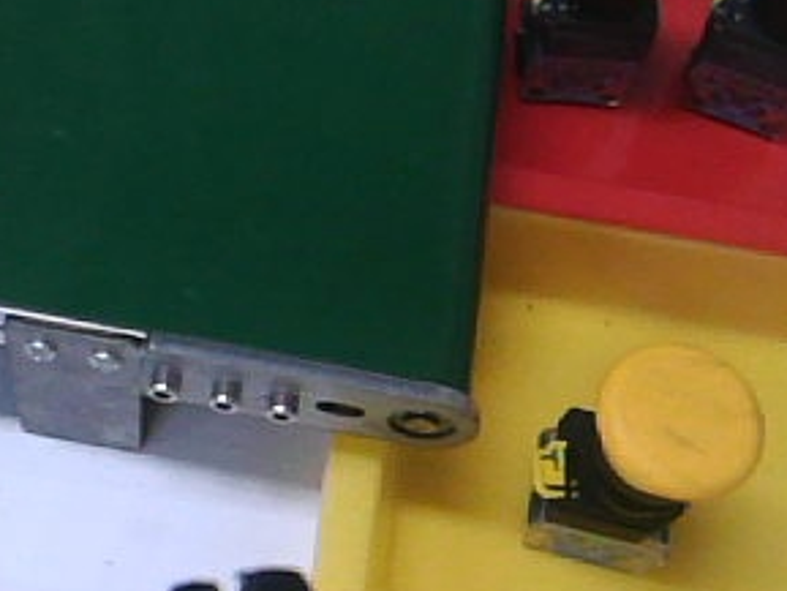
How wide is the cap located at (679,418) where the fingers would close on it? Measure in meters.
Best guess: 0.037 meters.
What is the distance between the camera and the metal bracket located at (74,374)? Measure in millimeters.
Roughly 330 millimeters.
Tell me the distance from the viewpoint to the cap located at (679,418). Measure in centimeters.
That's 30.2 centimeters.
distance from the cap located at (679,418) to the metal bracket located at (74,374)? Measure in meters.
Just about 0.142 meters.
